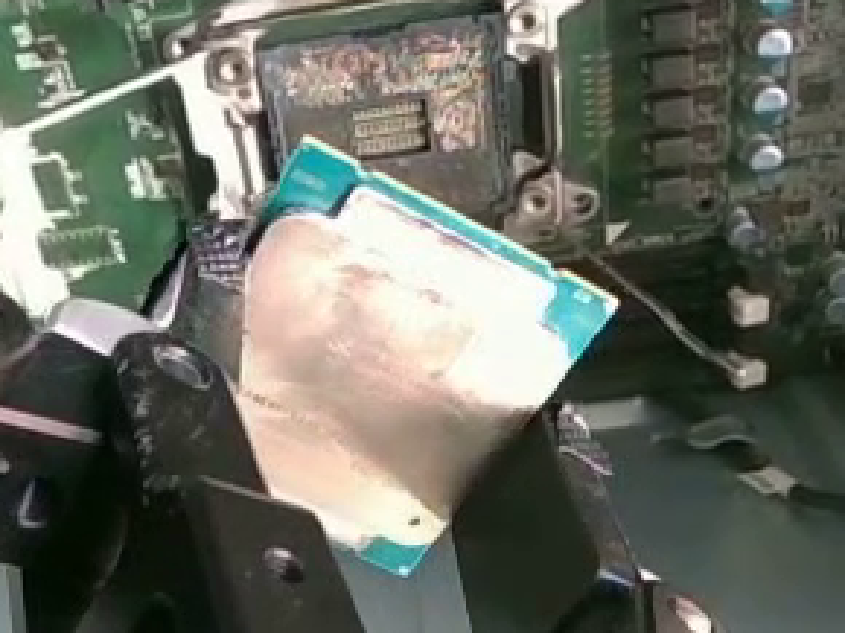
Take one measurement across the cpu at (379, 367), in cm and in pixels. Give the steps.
Actual span ≈ 3.7 cm
Edges: (243, 294), (504, 435)
Span in the image = √((504 − 243)² + (435 − 294)²) = 297 px
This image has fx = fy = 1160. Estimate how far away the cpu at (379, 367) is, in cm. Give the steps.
Distance = focal length × actual span ÷ span in the image = 1160 × 3.7 ÷ 297 = 14.5 cm
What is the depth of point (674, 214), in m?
0.303
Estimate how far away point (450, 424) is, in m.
0.145
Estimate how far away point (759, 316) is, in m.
0.299
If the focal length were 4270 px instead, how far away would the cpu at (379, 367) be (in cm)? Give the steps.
Distance = focal length × actual span ÷ span in the image = 4270 × 3.7 ÷ 297 = 53.2 cm
